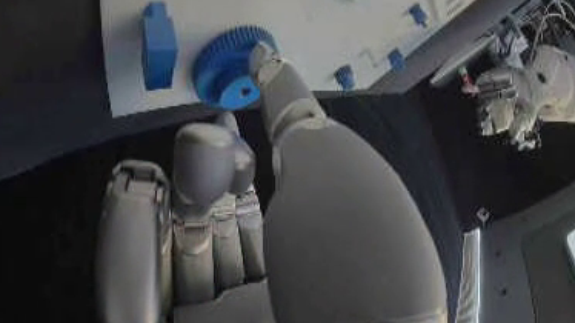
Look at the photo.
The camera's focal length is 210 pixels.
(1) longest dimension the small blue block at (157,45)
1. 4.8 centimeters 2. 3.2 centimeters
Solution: 2
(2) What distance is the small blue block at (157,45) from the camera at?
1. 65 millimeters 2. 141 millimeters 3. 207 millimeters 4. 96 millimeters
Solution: 1
